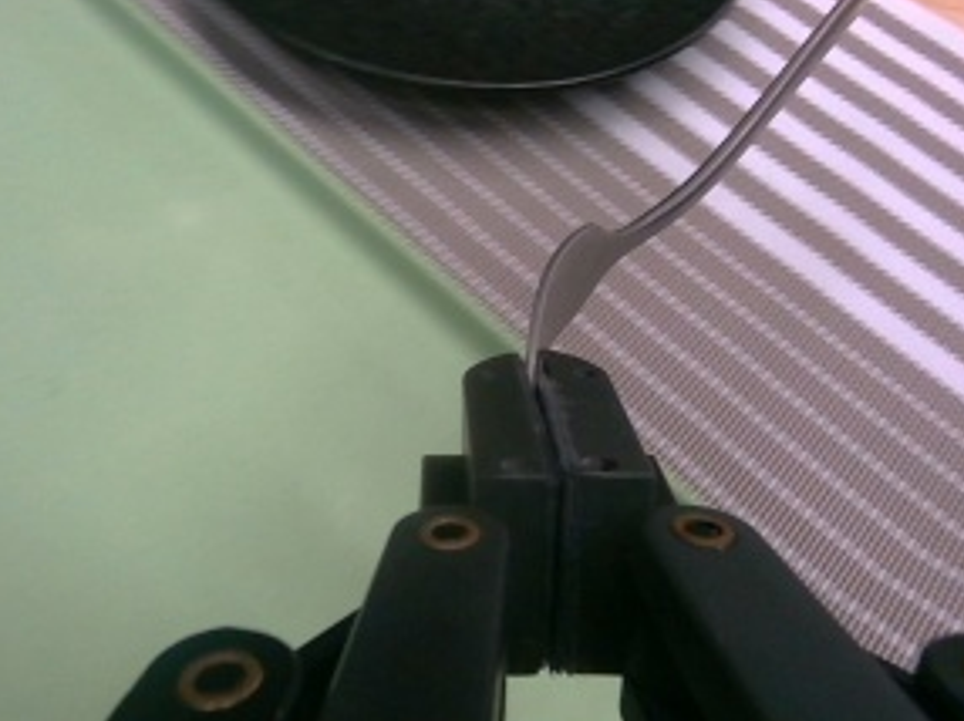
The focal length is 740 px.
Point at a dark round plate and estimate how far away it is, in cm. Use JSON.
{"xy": [436, 28], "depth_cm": 23.9}
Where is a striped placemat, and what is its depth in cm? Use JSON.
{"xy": [854, 338], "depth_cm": 21.3}
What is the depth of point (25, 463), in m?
0.173
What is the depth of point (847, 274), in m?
0.223
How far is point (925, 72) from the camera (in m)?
0.268
